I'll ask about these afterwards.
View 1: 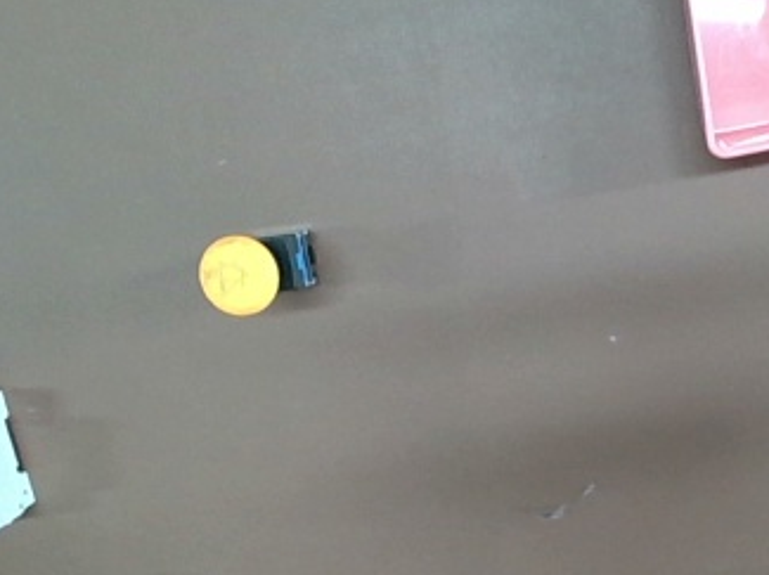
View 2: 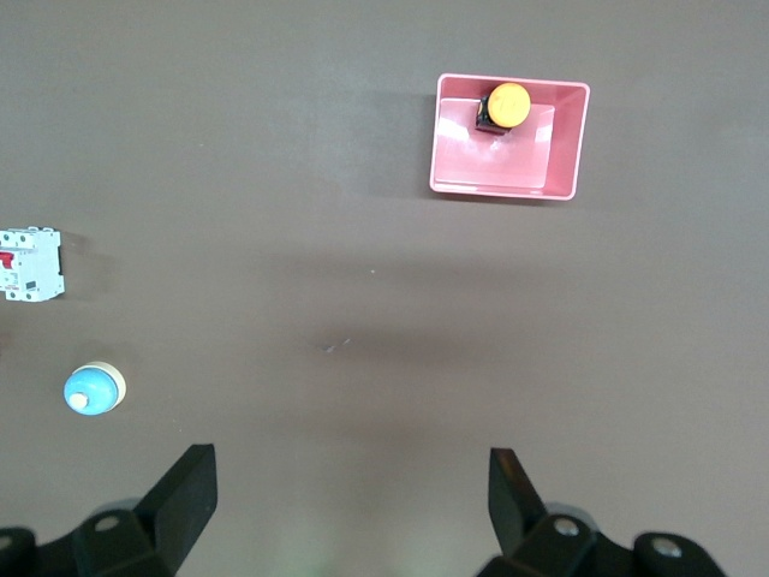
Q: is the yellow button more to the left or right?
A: Right.
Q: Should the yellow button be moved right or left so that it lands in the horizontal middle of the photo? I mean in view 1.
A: Right.
